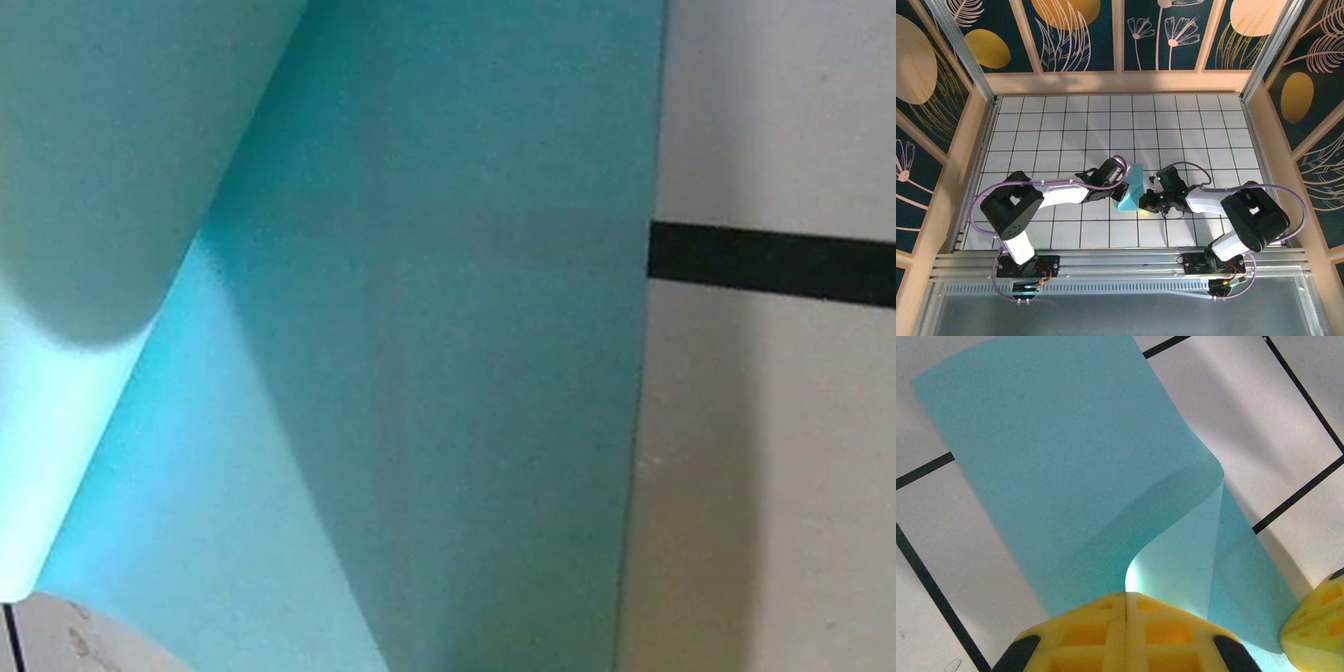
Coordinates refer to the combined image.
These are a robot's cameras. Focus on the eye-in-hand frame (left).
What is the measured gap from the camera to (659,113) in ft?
0.21

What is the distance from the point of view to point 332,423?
93mm

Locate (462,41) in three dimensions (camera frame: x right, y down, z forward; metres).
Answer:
(0.001, -0.022, 0.073)

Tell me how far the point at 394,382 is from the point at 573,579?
2.4cm

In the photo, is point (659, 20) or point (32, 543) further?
point (32, 543)

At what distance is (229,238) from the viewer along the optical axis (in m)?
0.10

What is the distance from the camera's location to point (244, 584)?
0.11 m

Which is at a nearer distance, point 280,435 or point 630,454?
point 630,454

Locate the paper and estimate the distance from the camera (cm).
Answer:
(438,284), 8.0 cm

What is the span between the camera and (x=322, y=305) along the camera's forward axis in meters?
0.09

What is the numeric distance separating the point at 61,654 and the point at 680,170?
13.8cm

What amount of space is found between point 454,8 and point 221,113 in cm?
2.2

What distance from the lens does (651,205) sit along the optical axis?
0.216 ft

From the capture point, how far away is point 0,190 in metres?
0.08

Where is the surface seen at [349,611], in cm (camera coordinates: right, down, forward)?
(-1.0, 2.9, 9.9)

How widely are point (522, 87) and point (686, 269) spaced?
0.71 inches

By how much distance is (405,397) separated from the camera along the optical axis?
86mm

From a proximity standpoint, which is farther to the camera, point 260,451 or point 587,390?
point 260,451
